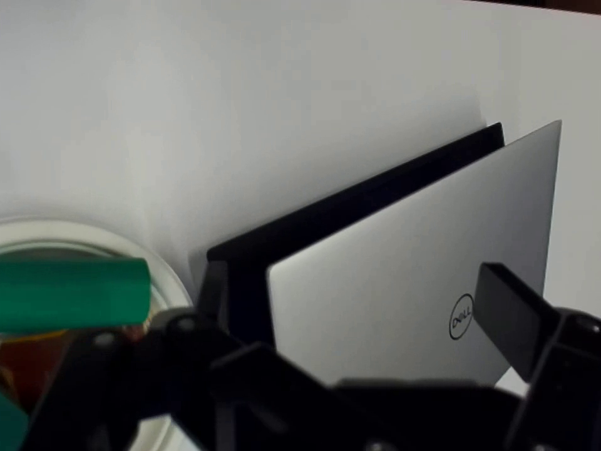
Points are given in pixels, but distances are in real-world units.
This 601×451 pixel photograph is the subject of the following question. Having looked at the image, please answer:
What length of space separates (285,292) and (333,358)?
0.191 feet

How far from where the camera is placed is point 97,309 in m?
0.197

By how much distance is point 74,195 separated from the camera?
0.218 meters

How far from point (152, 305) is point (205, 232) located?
2.15 inches

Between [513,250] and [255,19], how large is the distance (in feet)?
0.933

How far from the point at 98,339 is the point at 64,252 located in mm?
127

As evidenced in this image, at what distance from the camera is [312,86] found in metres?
0.323

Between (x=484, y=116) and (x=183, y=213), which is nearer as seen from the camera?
(x=183, y=213)

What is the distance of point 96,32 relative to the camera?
224mm

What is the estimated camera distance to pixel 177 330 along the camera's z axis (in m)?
0.110

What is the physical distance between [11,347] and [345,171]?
241 millimetres

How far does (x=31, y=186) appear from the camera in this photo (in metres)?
0.206

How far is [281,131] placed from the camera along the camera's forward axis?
30.6cm

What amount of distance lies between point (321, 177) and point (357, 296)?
0.322ft

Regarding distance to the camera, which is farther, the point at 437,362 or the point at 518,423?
the point at 437,362

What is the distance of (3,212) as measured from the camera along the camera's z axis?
198mm

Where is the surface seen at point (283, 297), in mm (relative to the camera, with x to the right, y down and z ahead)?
(-9, 36, 229)

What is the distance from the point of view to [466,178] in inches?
13.25

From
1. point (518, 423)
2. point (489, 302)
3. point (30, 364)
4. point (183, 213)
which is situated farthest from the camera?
point (183, 213)

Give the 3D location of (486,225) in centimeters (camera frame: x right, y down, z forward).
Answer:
(14.2, 0.0, 36.6)

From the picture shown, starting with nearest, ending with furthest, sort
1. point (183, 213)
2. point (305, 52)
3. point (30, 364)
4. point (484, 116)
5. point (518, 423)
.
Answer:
1. point (518, 423)
2. point (30, 364)
3. point (183, 213)
4. point (305, 52)
5. point (484, 116)

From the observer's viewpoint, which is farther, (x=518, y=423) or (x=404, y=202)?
(x=404, y=202)

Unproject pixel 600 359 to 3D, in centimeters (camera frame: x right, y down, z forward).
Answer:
(6.1, 2.8, 9.9)
